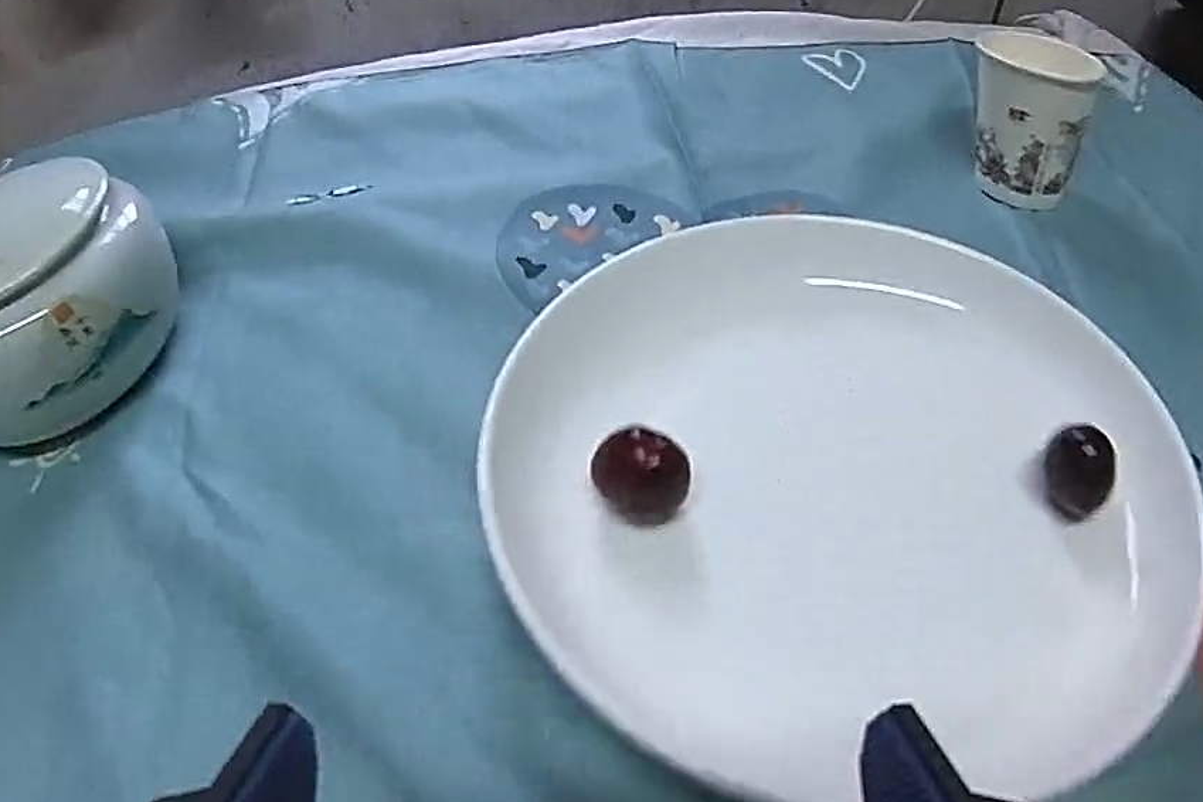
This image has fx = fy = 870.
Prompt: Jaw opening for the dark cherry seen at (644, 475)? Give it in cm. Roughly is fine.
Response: 3 cm

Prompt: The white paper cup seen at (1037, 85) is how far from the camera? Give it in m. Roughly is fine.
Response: 0.35 m

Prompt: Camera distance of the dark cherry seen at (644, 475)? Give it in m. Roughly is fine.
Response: 0.28 m

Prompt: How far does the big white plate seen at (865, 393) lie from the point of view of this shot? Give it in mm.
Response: 324 mm

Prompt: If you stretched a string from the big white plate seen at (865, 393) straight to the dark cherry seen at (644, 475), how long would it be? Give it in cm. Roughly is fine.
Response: 11 cm

